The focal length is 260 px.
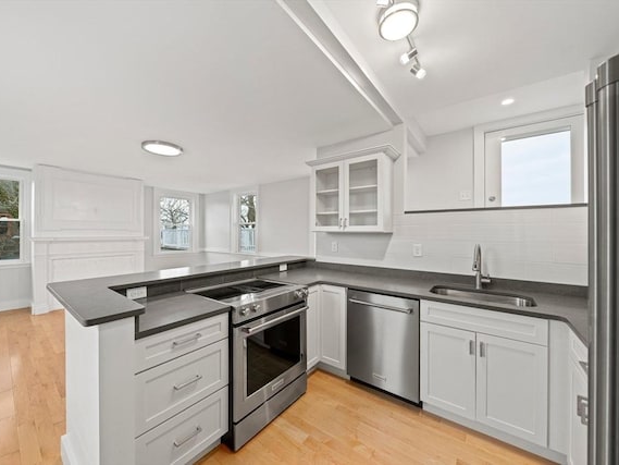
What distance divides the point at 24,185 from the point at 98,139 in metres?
2.71

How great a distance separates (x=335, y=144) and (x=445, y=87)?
129 cm

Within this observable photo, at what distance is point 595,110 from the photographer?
58 cm

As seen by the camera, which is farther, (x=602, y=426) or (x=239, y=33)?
(x=239, y=33)

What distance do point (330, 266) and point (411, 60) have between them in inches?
83.2

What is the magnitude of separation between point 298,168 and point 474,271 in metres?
3.00

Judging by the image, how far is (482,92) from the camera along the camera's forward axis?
2.26 m

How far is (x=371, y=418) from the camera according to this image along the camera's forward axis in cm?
191

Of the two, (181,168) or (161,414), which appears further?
(181,168)

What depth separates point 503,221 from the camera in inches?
87.2

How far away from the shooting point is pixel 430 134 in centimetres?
344

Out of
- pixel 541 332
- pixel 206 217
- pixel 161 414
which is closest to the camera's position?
pixel 161 414

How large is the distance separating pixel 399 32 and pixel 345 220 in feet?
5.41

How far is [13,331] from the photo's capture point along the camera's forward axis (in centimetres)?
321

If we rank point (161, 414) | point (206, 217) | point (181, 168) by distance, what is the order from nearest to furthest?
point (161, 414), point (181, 168), point (206, 217)

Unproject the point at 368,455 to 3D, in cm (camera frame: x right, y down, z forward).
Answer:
(34, 133, 160)

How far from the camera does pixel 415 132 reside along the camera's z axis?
3051 mm

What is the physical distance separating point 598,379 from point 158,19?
2.07 meters

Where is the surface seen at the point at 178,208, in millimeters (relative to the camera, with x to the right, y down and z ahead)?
(-3354, -611, 6565)

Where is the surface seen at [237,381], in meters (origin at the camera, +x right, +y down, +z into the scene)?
(-0.44, 0.90, 1.58)

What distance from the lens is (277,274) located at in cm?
272

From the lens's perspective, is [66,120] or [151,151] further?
[151,151]

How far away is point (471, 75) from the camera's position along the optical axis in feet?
6.67
